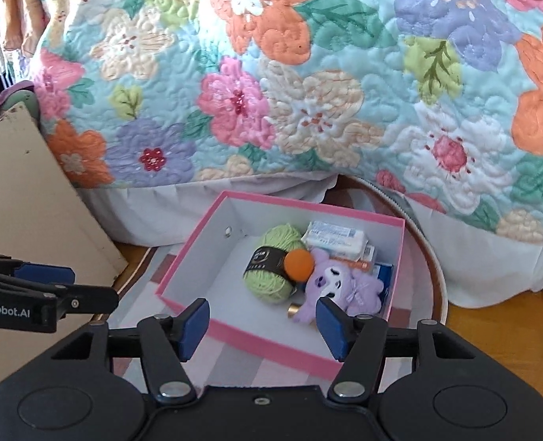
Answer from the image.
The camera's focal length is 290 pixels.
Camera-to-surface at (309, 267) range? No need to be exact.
~38 cm

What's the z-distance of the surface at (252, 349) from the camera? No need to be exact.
~36 cm

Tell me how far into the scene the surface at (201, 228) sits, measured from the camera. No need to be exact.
~43 cm

